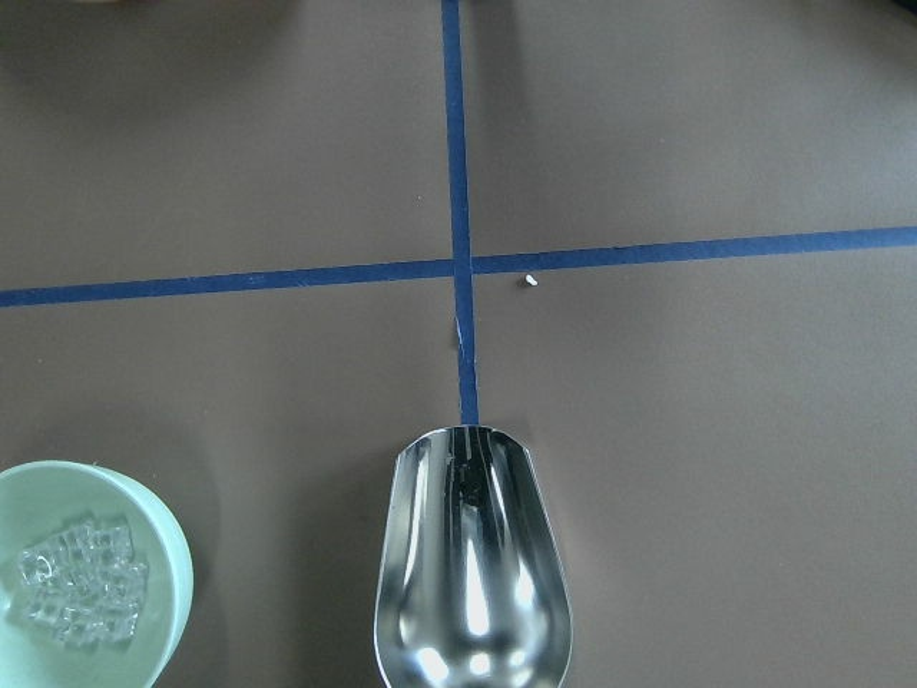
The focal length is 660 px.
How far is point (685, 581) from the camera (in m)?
0.35
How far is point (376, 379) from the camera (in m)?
0.38
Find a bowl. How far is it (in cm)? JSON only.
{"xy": [43, 493], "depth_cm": 38.0}
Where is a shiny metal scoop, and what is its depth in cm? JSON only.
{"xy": [473, 608], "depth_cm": 33.8}
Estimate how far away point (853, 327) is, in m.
0.35
